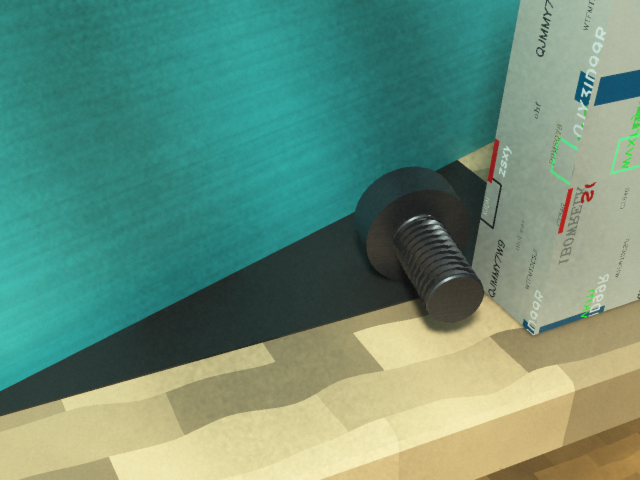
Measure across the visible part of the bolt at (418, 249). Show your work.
Actual size ~ 3.6 cm
Opposite edges: (377, 270), (469, 224)
Size in the image = sqrt((469 - 377)**2 + (270 - 224)**2) = 103 px
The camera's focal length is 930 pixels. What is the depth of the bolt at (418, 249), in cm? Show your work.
Distance from the camera = focal length * actual size / size in the image = 930 * 3.6 / 103 = 32.5 cm
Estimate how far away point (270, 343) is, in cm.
30.3
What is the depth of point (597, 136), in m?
0.275
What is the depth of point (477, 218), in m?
0.374
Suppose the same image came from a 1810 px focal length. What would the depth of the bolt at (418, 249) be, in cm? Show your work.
Distance from the camera = focal length * actual size / size in the image = 1810 * 3.6 / 103 = 63.3 cm
